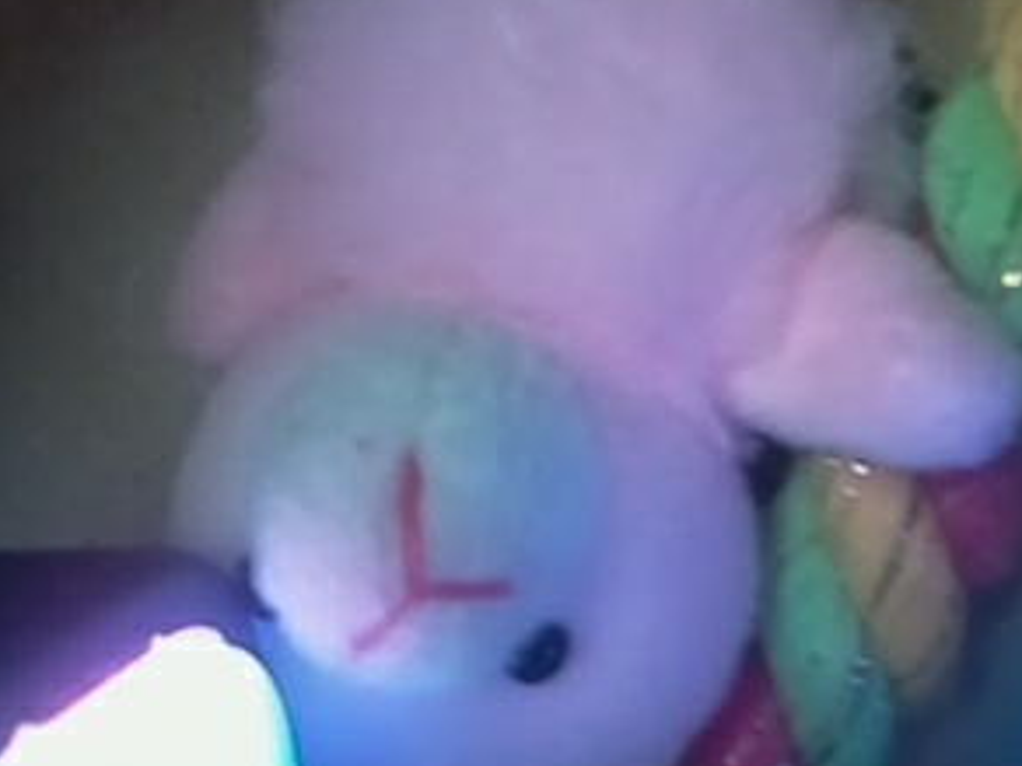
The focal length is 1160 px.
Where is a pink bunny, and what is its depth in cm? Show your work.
Position in the image: (537, 246)
Endpoints: (230, 369), (882, 178)
Apparent size = sqrt((882 - 230)^2 + (369 - 178)^2) = 679 px
True size: about 4.3 cm
Depth = focal length * true size / apparent size = 1160 * 4.3 / 679 = 7.3 cm
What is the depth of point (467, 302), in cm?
6.9
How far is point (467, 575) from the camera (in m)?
0.062
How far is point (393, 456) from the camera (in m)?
0.061
